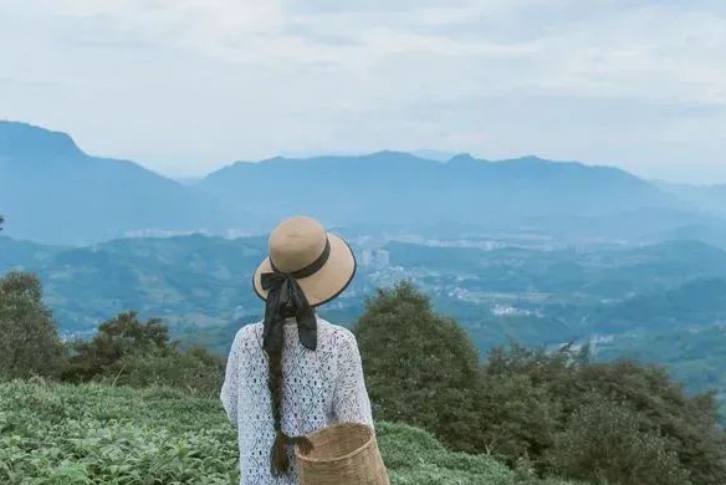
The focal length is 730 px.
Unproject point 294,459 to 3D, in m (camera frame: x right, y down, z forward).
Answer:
(-0.33, 1.10, 3.73)

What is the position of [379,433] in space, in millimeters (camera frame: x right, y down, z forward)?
(374, 3805, 14490)

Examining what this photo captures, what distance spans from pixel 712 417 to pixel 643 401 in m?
7.55

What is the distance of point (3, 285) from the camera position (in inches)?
1091

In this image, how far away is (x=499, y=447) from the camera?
2298 cm

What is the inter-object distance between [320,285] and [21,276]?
29.3 metres

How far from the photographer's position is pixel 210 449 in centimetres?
653

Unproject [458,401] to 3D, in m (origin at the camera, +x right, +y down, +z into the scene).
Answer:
(3.19, 5.26, 23.82)

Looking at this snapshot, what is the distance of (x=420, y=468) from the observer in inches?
390

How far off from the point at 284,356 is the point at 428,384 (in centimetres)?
2063

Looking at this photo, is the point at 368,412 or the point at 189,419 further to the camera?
the point at 189,419

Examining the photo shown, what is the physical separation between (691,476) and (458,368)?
33.6 ft

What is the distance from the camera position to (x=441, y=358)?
2440 centimetres

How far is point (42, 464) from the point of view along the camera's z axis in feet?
13.8

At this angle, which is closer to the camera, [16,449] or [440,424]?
[16,449]

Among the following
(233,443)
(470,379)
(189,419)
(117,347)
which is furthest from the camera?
(117,347)

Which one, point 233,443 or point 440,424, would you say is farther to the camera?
point 440,424

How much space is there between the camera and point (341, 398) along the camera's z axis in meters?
3.75

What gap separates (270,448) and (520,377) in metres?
24.8

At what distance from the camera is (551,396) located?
3130 centimetres

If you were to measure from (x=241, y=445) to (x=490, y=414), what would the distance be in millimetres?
21448

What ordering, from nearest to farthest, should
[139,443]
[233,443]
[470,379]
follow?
[139,443] → [233,443] → [470,379]

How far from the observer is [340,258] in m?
3.97
